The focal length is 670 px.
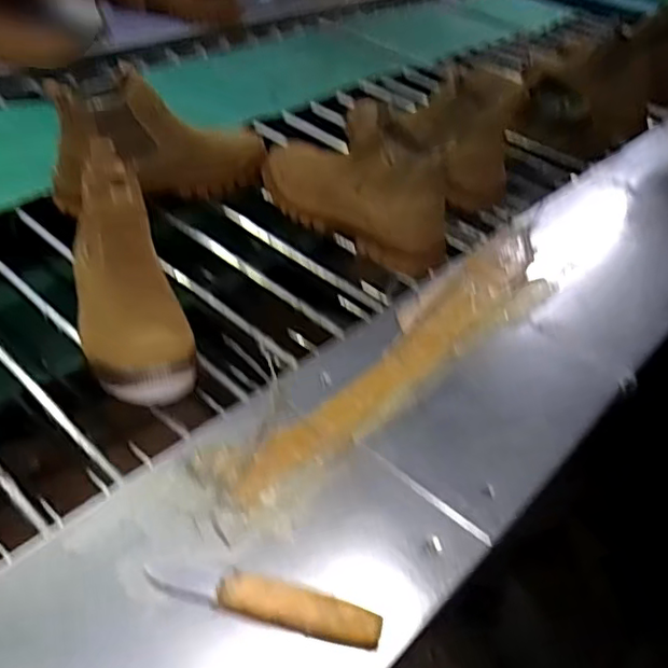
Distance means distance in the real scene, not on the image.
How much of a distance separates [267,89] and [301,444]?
83.9 centimetres

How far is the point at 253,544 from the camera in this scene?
49.5 cm

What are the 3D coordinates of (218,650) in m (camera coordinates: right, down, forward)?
(-0.076, 0.206, 0.440)

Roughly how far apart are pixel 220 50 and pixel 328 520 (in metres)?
1.146

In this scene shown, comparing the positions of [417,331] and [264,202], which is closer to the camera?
[417,331]

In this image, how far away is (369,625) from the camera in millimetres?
443

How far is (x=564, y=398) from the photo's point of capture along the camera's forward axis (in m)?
0.638

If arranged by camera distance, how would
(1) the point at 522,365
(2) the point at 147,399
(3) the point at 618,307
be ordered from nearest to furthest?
(2) the point at 147,399 → (1) the point at 522,365 → (3) the point at 618,307

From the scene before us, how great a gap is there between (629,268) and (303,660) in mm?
629

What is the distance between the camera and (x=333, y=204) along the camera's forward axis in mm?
846

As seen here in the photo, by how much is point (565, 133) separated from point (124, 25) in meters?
0.936

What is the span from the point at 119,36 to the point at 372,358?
111.8 cm

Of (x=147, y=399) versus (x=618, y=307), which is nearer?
(x=147, y=399)

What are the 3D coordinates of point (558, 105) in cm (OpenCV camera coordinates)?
(35.5, -36.2, 106.4)

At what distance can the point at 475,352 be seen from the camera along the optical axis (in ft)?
2.223

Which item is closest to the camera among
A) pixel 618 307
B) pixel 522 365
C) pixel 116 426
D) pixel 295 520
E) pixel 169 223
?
pixel 295 520

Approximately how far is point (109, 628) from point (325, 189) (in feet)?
1.872

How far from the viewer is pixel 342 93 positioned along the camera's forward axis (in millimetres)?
1221

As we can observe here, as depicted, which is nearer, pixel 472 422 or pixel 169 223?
pixel 472 422

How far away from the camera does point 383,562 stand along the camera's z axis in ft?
1.637

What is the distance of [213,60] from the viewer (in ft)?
4.196

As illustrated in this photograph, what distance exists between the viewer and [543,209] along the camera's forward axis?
3.017 feet

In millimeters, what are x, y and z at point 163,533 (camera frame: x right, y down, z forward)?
(-124, 145, 490)
